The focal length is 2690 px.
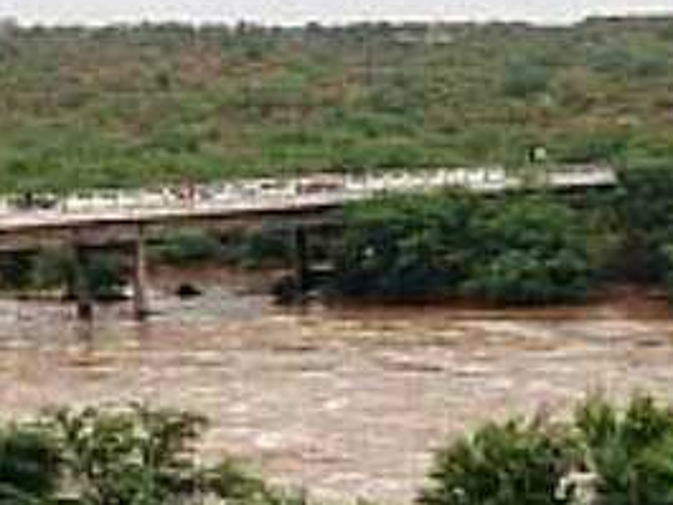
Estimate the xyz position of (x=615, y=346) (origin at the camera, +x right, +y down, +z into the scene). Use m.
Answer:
(5.26, 1.77, 50.51)

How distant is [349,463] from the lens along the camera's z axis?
35.2 meters

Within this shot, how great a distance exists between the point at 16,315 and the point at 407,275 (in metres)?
8.96

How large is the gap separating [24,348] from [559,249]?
45.7 feet

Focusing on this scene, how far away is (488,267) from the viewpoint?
60053 mm

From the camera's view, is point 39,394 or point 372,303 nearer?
point 39,394

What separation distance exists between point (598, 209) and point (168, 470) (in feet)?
125

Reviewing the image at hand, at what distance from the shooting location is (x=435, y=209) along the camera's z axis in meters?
62.0

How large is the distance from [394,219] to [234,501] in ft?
116

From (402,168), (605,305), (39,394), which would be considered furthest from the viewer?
(402,168)

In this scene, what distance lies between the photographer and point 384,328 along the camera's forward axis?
5598 cm

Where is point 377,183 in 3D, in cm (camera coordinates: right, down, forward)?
(102, -172, 6739)

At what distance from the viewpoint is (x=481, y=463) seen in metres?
23.6

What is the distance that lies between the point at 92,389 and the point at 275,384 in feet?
10.0

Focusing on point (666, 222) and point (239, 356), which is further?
point (666, 222)

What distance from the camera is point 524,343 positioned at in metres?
51.3

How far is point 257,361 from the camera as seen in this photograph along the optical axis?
161 ft

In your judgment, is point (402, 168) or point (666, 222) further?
point (402, 168)

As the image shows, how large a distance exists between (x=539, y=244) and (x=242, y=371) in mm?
14994

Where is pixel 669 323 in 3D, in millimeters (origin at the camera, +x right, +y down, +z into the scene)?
(6870, 1468, 55366)

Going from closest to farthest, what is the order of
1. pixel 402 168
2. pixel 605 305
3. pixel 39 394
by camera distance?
1. pixel 39 394
2. pixel 605 305
3. pixel 402 168

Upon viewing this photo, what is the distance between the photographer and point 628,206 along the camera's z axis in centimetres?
6430

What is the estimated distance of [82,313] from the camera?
60.1 metres
